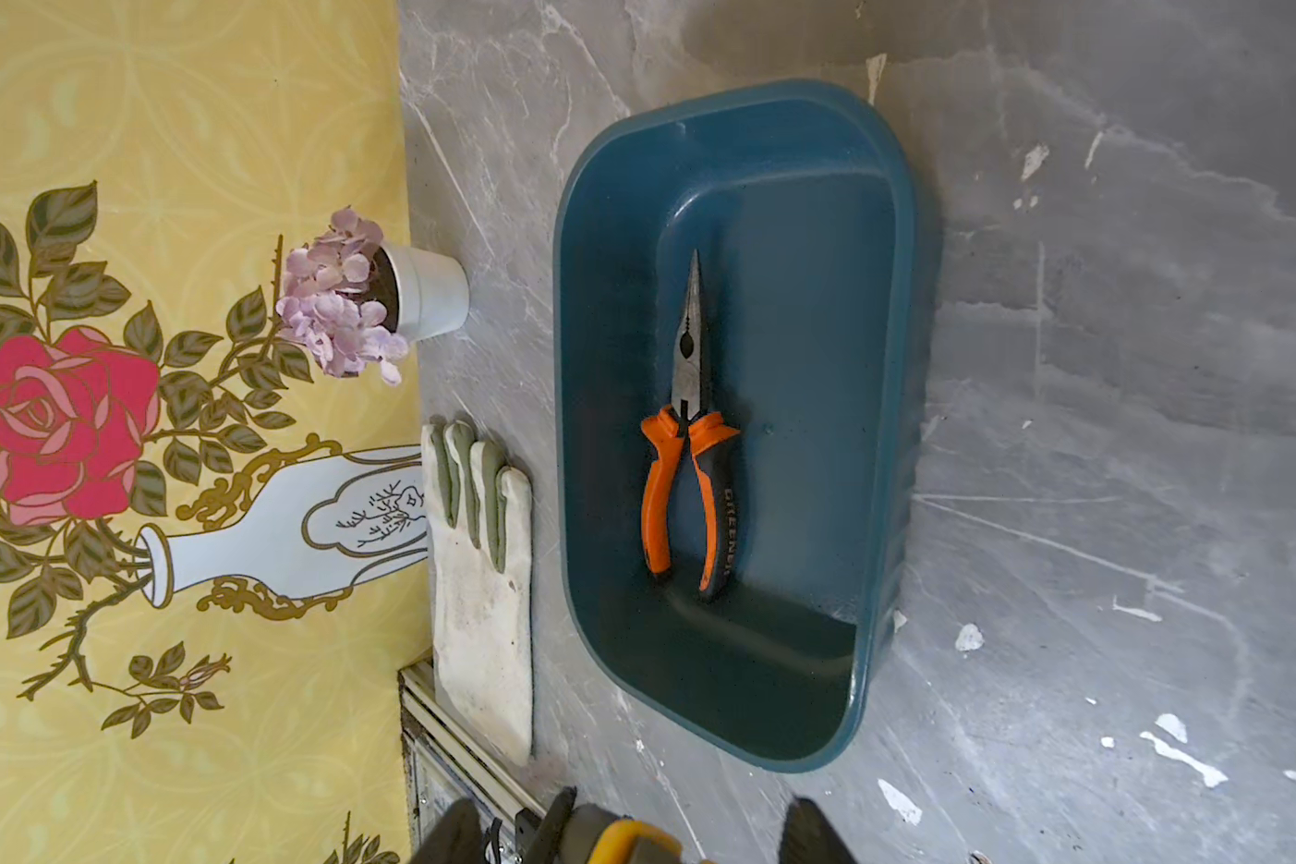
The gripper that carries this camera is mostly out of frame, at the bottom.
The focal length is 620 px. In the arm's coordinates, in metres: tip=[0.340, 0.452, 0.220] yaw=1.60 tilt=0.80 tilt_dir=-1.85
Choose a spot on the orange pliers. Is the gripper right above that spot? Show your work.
Orange pliers: at (724, 524)
Where the gripper would land: (1004, 522)
Gap right in the image ≈ -0.114 m
Gap up in the image ≈ -0.023 m
Image right, in the arm's axes = (cos(yaw), sin(yaw)) = (cos(1.60), sin(1.60)) = (-0.029, 1.000)
Image up, in the arm's axes = (-sin(yaw), cos(yaw)) = (-1.000, -0.029)
Move = gap right * image right + gap up * image up = -0.114 * (-0.029, 1.000) + (-0.023) * (-1.000, -0.029) = (0.026, -0.113) m
Target = tip + move = (0.340, 0.452) + (0.026, -0.113) = (0.366, 0.339) m
Length of the move = sqrt(0.026^2 + (-0.113)^2) = 0.116 m
Lined up (within 0.02 m)? 0.116 >= 0.02, so no
